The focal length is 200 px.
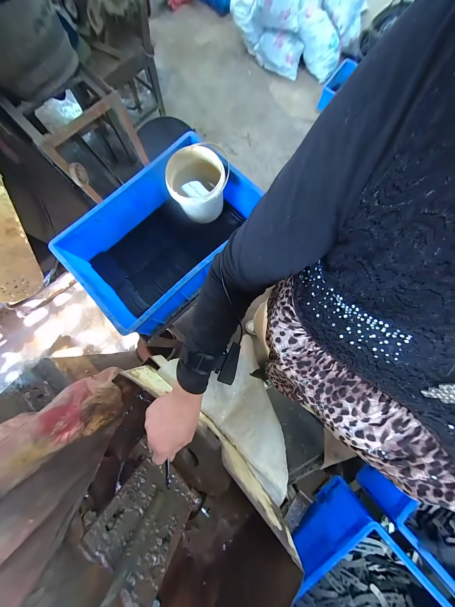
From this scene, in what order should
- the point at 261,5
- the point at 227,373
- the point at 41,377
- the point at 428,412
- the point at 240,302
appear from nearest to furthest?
1. the point at 428,412
2. the point at 240,302
3. the point at 227,373
4. the point at 41,377
5. the point at 261,5

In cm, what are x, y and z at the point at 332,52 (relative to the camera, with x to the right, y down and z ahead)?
(88.6, -211.5, 171.3)

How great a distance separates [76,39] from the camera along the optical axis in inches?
38.40

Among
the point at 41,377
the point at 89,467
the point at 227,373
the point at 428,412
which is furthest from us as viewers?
the point at 41,377

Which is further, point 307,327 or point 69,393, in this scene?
point 69,393

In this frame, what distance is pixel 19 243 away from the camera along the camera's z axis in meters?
0.88

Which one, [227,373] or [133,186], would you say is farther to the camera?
[133,186]

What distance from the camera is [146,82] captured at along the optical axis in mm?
1304

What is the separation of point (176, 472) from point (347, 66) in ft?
9.29

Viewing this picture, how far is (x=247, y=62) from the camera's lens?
1.73 m

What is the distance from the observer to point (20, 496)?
311mm

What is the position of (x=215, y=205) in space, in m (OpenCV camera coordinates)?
(-0.035, -0.283, 0.588)

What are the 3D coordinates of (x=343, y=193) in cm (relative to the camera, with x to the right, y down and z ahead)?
(7.8, -7.4, 13.7)

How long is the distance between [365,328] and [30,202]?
131.0cm

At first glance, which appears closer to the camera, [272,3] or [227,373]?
[227,373]

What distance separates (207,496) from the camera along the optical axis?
0.46 m

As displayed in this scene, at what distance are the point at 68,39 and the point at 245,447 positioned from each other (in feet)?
4.95

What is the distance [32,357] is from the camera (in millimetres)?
1219

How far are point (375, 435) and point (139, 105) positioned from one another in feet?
7.58

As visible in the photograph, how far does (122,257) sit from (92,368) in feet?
1.27

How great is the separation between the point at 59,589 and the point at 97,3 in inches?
71.55

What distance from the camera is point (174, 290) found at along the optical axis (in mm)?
497

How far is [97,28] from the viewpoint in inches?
38.35
